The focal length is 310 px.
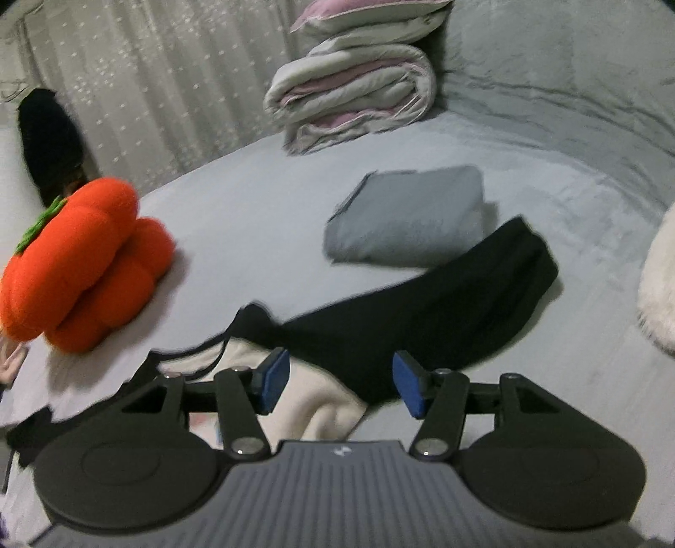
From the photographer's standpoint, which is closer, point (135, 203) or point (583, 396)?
point (583, 396)

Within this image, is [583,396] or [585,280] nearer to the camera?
[583,396]

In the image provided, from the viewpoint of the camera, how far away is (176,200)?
3.009 ft

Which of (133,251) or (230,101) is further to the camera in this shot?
(230,101)

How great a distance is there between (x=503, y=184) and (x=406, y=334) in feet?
1.038

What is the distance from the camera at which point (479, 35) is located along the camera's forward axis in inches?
22.15

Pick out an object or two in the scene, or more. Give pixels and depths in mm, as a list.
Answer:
- folded grey garment (409, 215): 348 mm
- rolled quilt (349, 92): 751 mm

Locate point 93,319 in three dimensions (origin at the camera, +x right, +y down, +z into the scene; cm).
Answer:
(-40.8, 6.5, 39.7)

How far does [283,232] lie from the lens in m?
0.503

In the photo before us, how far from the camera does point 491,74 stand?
592mm

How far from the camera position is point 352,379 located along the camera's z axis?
9.70 inches

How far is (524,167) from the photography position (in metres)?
0.433

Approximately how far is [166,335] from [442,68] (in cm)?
99.0

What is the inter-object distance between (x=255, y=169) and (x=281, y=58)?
1446 millimetres

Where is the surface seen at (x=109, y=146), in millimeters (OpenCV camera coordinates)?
(-1703, -987, 1698)

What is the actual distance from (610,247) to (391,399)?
1.003 ft

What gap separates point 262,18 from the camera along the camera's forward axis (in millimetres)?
1502

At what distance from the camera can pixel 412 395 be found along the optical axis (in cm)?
9.6
